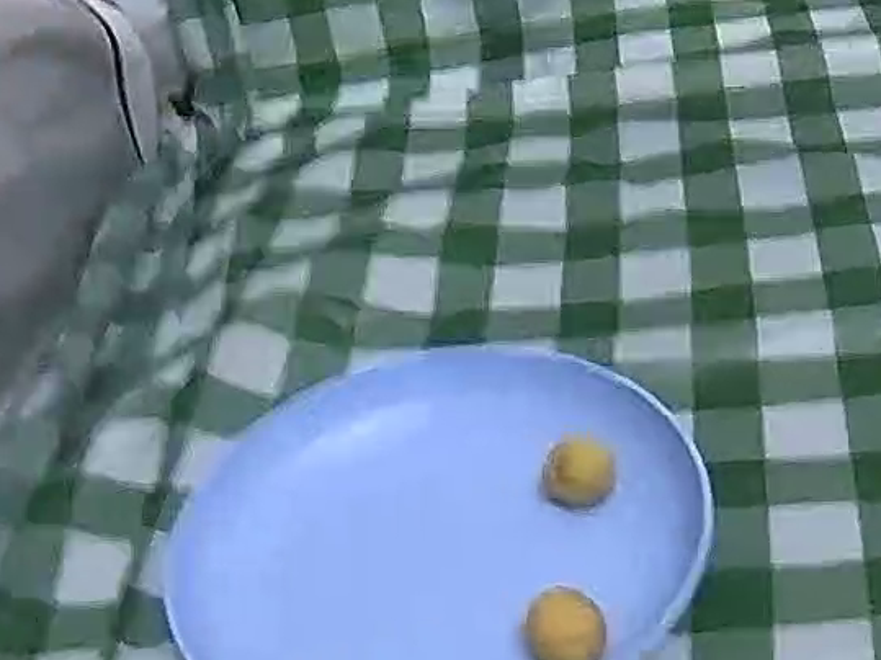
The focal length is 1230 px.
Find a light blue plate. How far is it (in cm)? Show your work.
Pixel: (355, 570)
Edge pixels: (176, 638), (701, 463)
Span in pixels = sqrt((701 - 176)**2 + (638 - 463)**2) = 553 px
Actual span ~ 19.4 cm
Depth = focal length * actual span / span in pixels = 1230 * 19.4 / 553 = 43.2 cm
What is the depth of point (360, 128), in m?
0.711
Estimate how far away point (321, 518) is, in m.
0.475
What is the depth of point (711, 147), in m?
0.608
